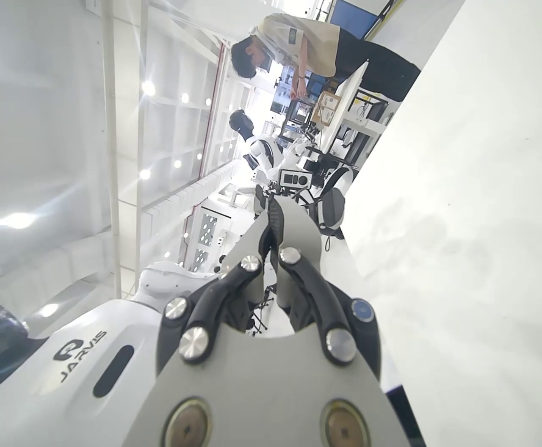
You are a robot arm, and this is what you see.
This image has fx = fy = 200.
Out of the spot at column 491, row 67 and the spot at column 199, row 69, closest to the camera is the spot at column 491, row 67.
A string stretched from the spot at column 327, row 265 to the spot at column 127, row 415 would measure 90.1 inches.
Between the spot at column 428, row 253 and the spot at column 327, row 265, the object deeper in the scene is the spot at column 327, row 265.
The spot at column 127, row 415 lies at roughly 10.5 inches from the camera.
